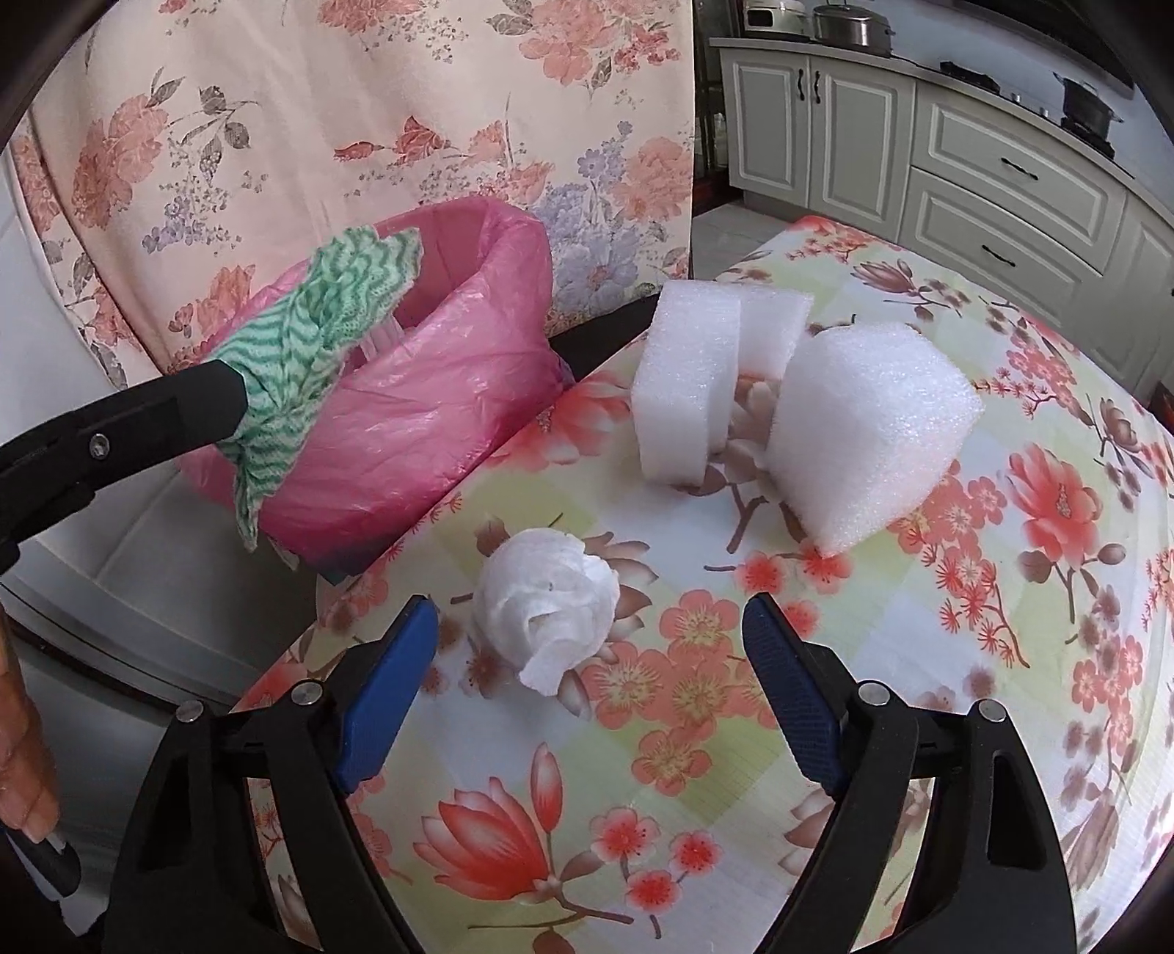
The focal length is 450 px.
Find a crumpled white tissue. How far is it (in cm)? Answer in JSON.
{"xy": [547, 595], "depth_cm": 12.1}
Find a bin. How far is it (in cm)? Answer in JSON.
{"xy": [412, 412], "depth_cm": 17.4}
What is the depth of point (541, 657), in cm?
11.9
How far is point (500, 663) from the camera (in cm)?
16.2
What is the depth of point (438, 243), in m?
0.290
